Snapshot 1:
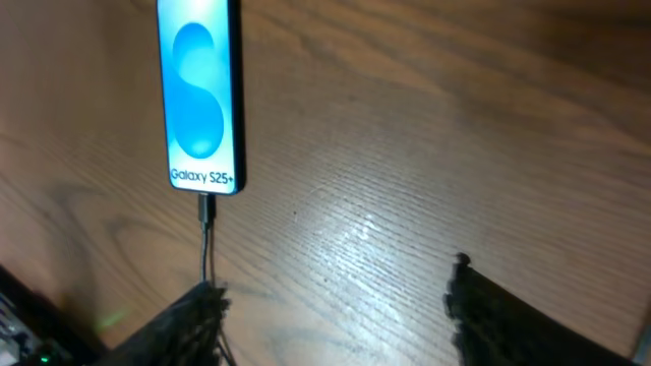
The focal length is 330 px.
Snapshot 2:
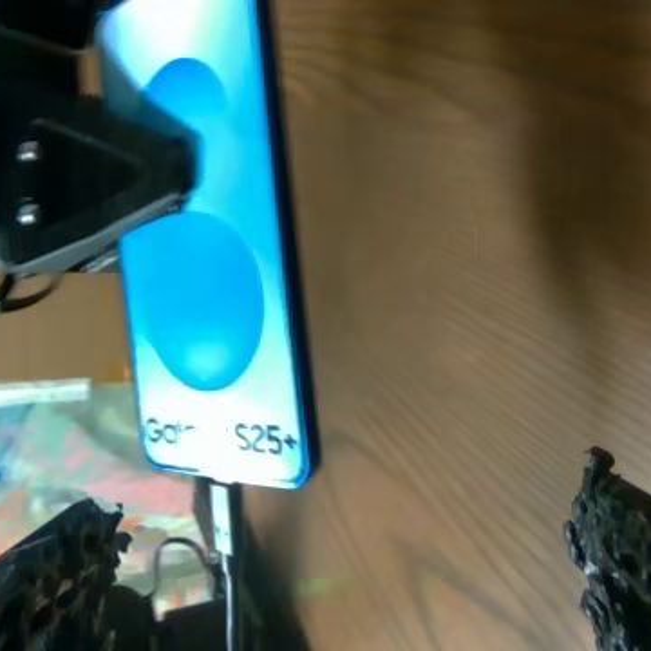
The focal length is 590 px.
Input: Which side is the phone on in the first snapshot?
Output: left
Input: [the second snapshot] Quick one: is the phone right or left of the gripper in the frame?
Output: left
